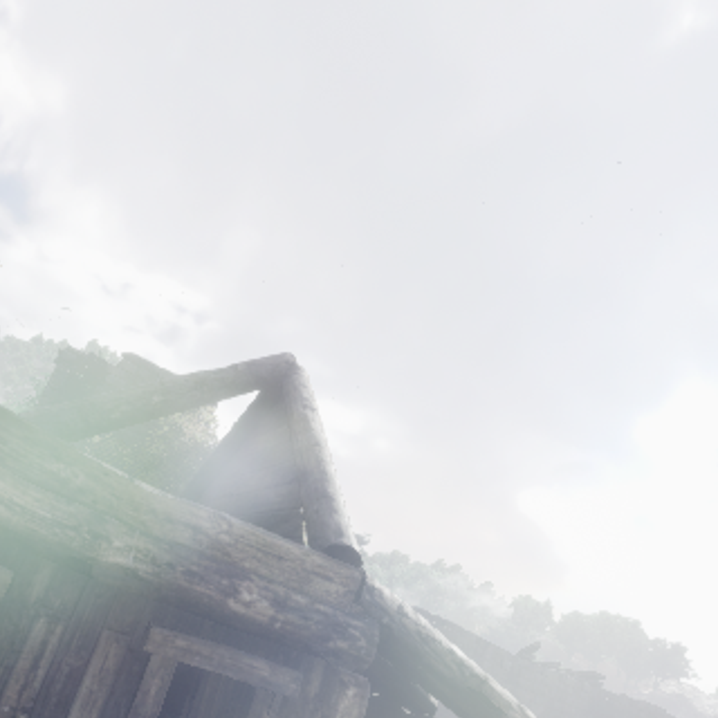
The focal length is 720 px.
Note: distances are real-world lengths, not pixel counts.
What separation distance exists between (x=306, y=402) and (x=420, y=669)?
13.5 ft

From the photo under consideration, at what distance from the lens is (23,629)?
4.90 metres

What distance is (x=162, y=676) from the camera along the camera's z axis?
5131 mm

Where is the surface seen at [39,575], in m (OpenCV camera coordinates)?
(-2.37, 1.62, 5.05)

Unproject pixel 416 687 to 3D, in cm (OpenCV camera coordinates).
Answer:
(66, 381, 777)

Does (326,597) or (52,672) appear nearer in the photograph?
(52,672)

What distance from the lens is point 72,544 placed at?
5.10 meters

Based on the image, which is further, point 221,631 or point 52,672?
point 221,631

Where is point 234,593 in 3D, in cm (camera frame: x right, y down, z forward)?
(-101, 191, 554)

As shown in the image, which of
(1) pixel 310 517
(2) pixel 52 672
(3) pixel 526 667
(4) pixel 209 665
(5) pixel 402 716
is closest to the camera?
(2) pixel 52 672

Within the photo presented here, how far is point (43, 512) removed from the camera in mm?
5068

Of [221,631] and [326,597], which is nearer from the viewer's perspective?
[221,631]

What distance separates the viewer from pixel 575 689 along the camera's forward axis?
97.8 feet

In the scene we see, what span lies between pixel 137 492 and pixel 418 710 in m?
4.49

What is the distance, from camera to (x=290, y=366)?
1089 centimetres

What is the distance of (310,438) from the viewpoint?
329 inches

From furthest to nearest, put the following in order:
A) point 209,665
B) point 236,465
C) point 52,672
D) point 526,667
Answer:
1. point 526,667
2. point 236,465
3. point 209,665
4. point 52,672

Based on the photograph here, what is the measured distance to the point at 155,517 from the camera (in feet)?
18.1

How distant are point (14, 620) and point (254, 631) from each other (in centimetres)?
182

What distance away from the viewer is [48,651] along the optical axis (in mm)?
4909

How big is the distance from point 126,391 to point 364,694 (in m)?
4.67

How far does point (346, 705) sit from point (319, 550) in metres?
1.34

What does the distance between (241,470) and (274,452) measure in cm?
138
